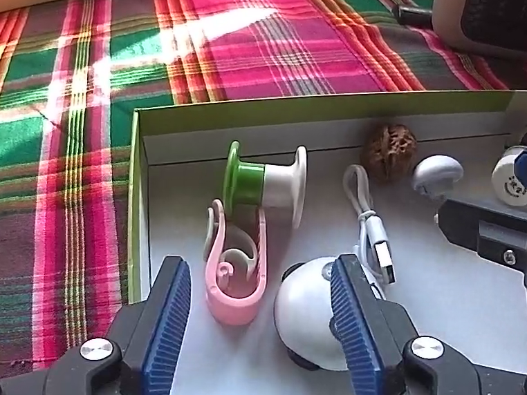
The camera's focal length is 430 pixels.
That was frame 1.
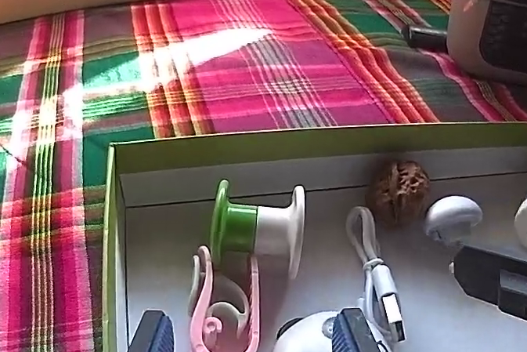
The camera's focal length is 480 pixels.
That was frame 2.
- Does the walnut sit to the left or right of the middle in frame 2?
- Right.
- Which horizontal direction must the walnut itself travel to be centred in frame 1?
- Left.
